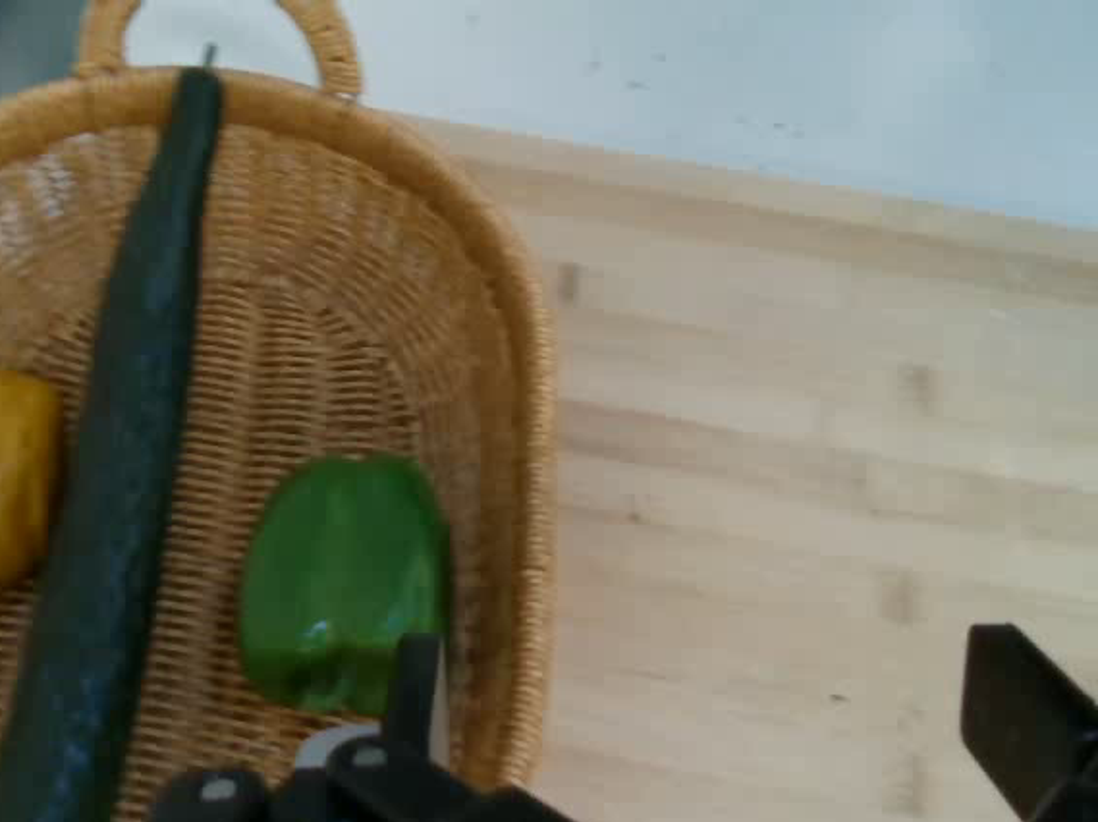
In terms of distance to the camera, which is greater: the object located at (790, 502) or the green pepper located at (340, 579)?
the object located at (790, 502)
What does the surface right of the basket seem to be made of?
Light-coloured wood
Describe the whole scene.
A woven basket with a looped handle fills the left side, with a long dark green cucumber, a green pepper and part of something yellow inside. To the right is a bare, light wooden surface, with a whitish area beyond its edge. Dark gripper fingers reach in from the bottom of the view.
In this image, is the green pepper located at (340, 579) narrower than 28 millimetres? Reply YES or NO.
NO
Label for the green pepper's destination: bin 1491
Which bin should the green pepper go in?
The green pepper should go in bin 1491.
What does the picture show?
A wicker basket holding a long cucumber, a green pepper and a partly visible yellow item sits on a pale wooden surface.
